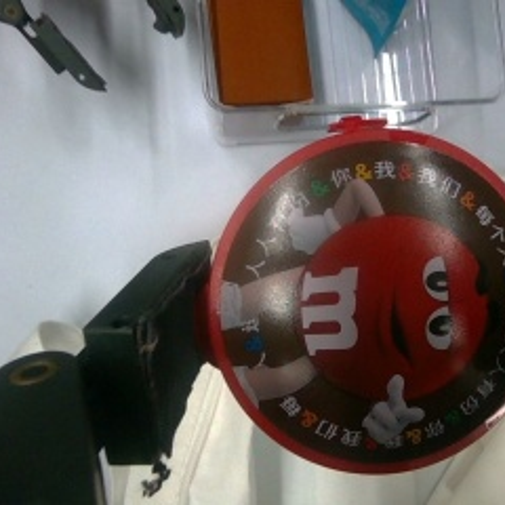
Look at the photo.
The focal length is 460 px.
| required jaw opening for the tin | 6 centimeters. |
